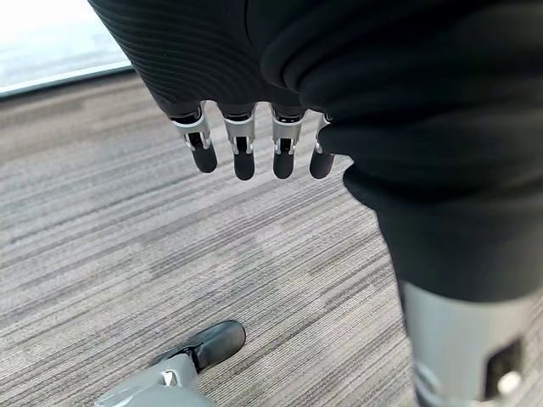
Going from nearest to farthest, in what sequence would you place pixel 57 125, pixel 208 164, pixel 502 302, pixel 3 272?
pixel 502 302, pixel 208 164, pixel 3 272, pixel 57 125

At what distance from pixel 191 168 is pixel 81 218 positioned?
241 millimetres

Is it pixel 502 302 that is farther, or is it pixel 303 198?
pixel 303 198

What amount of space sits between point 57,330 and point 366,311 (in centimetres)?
59.5

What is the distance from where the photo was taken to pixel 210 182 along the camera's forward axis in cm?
61.6

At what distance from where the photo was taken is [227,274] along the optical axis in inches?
21.96

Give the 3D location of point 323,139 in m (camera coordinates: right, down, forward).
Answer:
(0.013, -0.023, 0.076)

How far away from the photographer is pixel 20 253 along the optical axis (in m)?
0.503

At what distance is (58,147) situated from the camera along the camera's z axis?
0.579 m

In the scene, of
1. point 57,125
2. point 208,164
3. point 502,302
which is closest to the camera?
point 502,302

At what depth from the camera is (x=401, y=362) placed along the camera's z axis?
1.821 feet

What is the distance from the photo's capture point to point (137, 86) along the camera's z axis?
25.94 inches

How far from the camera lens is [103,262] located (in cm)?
52.4

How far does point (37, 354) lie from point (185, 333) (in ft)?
0.810

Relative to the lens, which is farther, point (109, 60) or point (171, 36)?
point (109, 60)

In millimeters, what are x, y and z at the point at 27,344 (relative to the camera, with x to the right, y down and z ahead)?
(-437, 221, 461)

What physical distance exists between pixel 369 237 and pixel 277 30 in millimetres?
626

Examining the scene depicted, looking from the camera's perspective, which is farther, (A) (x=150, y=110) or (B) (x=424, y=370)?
(A) (x=150, y=110)

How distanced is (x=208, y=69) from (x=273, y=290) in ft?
1.705

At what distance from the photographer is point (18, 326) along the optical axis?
18.36 inches

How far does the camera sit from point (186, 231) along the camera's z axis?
57.0 centimetres

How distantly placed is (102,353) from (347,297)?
19.00 inches

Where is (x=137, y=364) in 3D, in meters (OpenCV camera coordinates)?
(-0.253, 0.262, 0.480)
